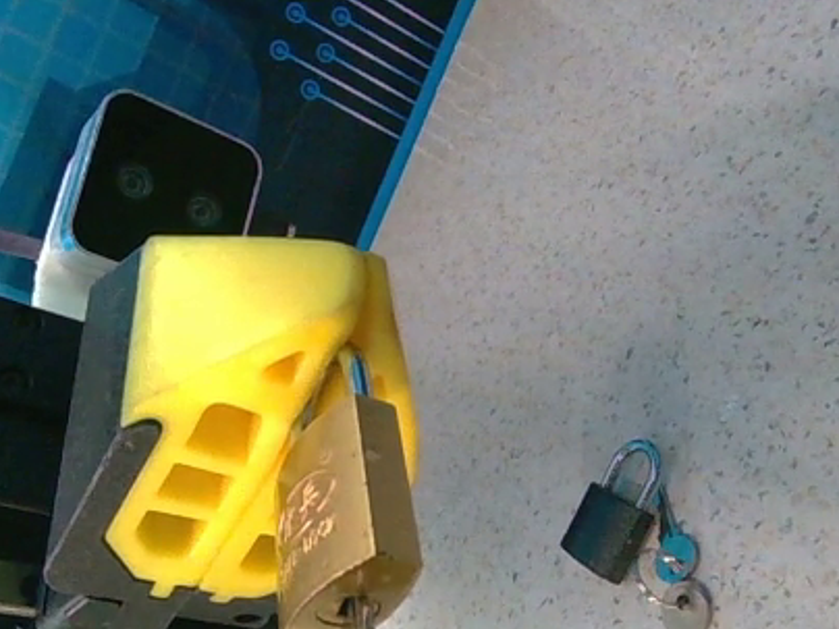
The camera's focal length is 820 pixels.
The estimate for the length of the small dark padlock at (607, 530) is five centimetres.
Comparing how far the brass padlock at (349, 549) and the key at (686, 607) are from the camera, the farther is the key.
